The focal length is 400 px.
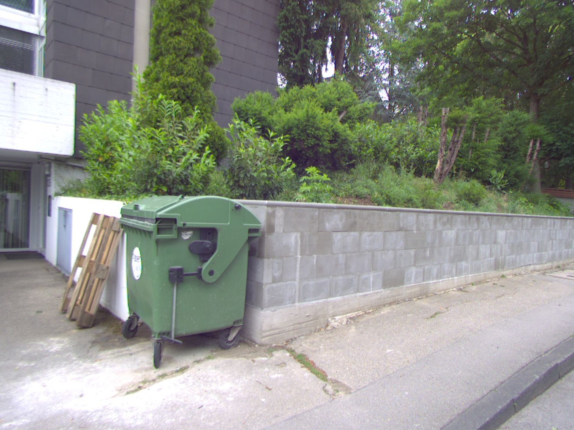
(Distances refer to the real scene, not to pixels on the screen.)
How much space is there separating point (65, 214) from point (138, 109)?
312 centimetres

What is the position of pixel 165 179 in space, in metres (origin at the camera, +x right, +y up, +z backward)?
(-1.45, 0.40, -4.86)

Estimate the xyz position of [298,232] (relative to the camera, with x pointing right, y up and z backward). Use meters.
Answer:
(0.13, -0.18, -4.34)

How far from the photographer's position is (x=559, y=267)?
9327 millimetres

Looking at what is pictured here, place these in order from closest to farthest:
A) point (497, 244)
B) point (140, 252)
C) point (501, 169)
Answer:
point (140, 252)
point (497, 244)
point (501, 169)

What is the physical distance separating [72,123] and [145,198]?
467cm

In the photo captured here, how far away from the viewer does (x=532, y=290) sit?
6.57 meters

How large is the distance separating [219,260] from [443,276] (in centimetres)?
406

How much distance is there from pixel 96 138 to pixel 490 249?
24.0ft

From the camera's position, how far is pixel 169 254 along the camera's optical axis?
344cm

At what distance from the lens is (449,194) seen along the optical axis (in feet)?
33.7

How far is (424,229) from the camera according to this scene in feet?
19.3

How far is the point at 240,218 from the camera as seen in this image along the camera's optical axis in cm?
372

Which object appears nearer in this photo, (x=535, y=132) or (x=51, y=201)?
(x=51, y=201)

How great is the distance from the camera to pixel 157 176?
4.84 metres

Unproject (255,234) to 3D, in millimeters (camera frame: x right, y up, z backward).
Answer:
(-300, -177, -3895)

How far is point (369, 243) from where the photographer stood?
5080mm

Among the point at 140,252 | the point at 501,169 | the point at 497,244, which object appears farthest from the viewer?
the point at 501,169

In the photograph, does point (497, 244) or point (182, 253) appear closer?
point (182, 253)

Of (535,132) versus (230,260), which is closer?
(230,260)

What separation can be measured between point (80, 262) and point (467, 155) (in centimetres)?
1205

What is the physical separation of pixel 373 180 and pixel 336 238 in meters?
3.89

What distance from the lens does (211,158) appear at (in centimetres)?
531
